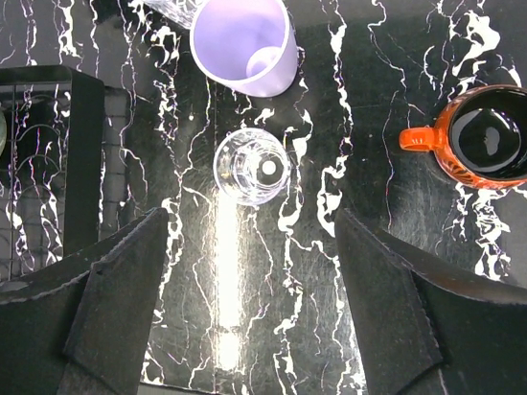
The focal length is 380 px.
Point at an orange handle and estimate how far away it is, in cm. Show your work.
Position in the image: (418, 140)
Endpoints: (400, 139), (439, 139)
Size in pixels = 439 − 400 = 39 px
Physical size ≈ 2.9 cm
Depth = focal length × physical size ÷ size in pixels = 380 × 2.9 ÷ 39 = 28.3 cm
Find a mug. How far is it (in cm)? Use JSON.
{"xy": [492, 140], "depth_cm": 31.4}
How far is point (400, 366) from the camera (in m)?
0.084
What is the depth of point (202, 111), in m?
0.400
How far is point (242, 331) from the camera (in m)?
0.381
